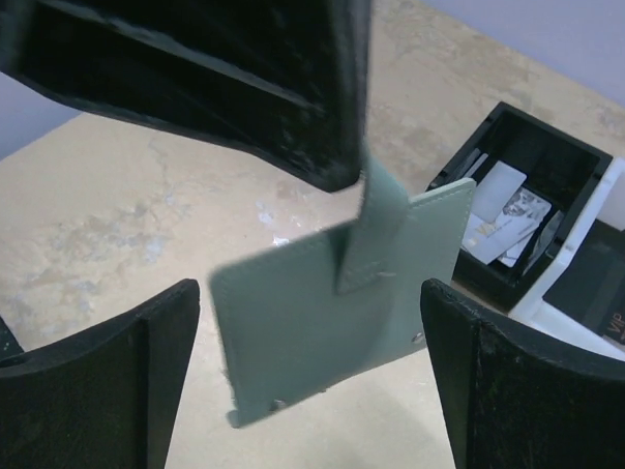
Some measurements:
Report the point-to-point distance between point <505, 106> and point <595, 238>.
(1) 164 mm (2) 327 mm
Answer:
(1)
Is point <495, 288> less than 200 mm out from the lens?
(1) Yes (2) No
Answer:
(2)
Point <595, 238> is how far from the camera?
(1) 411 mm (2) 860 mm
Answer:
(1)
